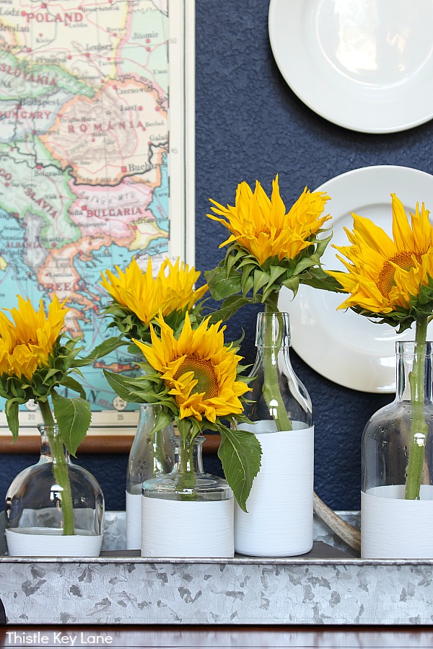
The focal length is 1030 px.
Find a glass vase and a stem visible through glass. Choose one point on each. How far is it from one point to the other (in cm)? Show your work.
Glass vase: pixel (280, 450), depth ≈ 117.2 cm
Stem visible through glass: pixel (416, 413), depth ≈ 117.2 cm
Difference in the image plane ≈ 16.0 cm
Depth difference = 117.2 - 117.2 = 0.0 cm
Total distance = √(difference in the image plane² + depth difference²) = √(16.0² + 0.0²) = 16.0 cm
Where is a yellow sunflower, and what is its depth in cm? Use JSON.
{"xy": [270, 221], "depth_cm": 114.5}
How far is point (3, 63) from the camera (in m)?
1.48
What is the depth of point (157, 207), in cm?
146.7
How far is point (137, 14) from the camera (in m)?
1.48
